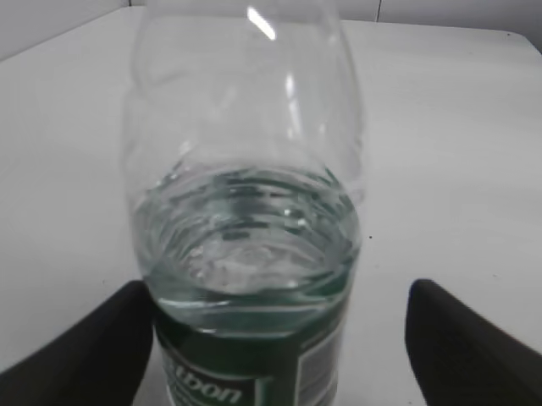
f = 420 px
Which way, and how far, should the hand shift sideways to be centered on the bottle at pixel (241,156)? Answer: Left by 1.0 inches
Along the approach vector, what's the offset from the TCP to the bottle? Answer: 7.8 inches
